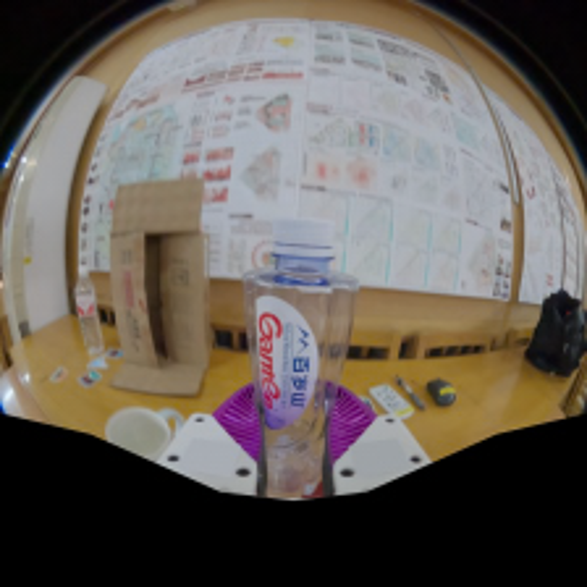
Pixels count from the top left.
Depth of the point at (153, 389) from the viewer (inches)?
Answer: 14.1 inches.
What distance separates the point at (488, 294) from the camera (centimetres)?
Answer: 57.2 centimetres.
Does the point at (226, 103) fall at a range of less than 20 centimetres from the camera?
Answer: No.
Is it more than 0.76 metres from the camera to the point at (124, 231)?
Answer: No.
